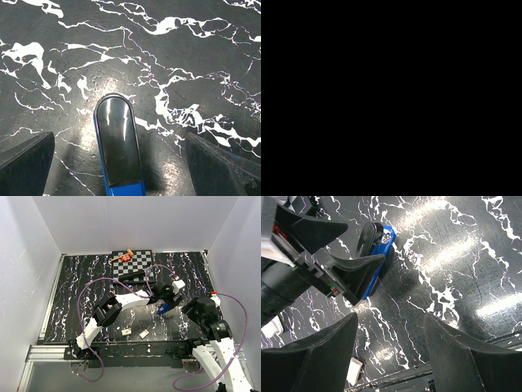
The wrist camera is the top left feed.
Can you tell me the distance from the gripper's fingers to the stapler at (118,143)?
4 millimeters
